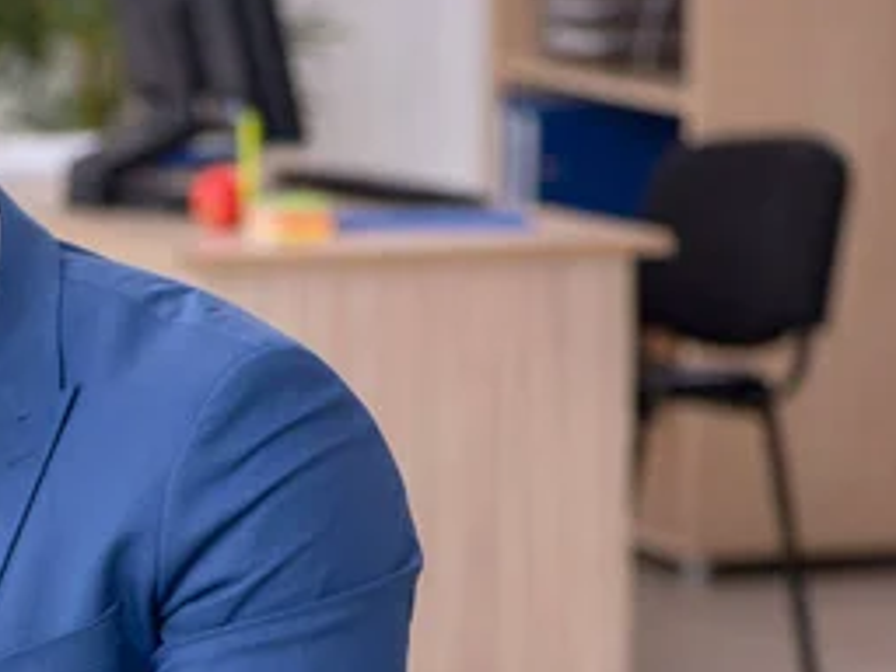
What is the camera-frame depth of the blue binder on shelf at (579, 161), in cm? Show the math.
Opposite edges: (501, 123), (677, 144)
True size across the line of sight ≈ 36.3 cm
Apparent size = √((677 - 501)² + (144 - 123)²) = 177 px
Focal length ≈ 3640 px
Depth = focal length × true size / apparent size = 3640 × 36.3 / 177 = 746.5 cm
